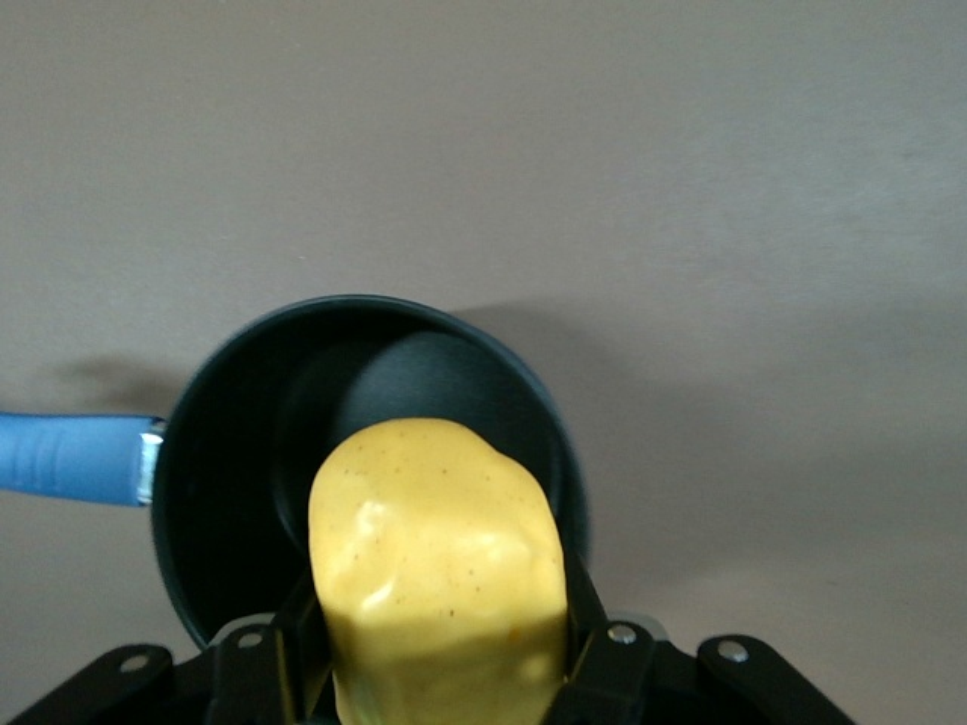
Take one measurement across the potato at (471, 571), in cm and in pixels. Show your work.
Real size ~ 5.5 cm
Opposite edges: (312, 571), (564, 571)
Size in pixels = 564 - 312 = 252 px
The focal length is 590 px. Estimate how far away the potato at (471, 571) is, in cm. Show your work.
Depth = focal length * real size / size in pixels = 590 * 5.5 / 252 = 12.9 cm
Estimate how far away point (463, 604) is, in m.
0.12
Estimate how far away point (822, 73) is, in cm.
26.4
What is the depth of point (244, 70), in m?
0.30
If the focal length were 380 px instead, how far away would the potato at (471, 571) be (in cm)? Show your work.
Depth = focal length * real size / size in pixels = 380 * 5.5 / 252 = 8.3 cm
